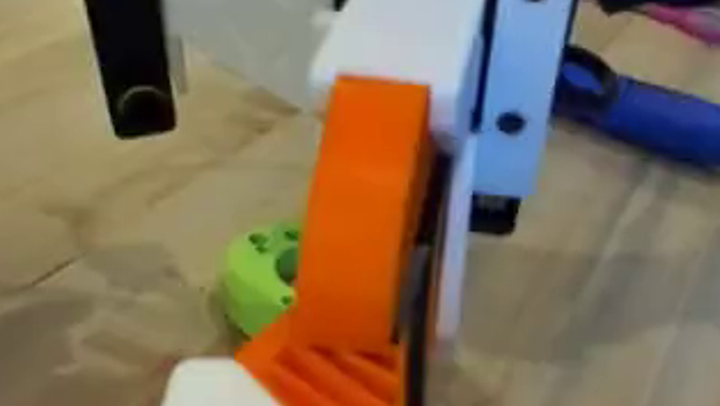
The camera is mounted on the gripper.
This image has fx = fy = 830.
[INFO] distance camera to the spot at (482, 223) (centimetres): 25.7
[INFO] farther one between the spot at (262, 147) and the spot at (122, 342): spot at (262, 147)
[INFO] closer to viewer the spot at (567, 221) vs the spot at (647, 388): spot at (647, 388)
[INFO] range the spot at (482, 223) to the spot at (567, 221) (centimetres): 28.5
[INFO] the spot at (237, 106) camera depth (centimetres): 58.0
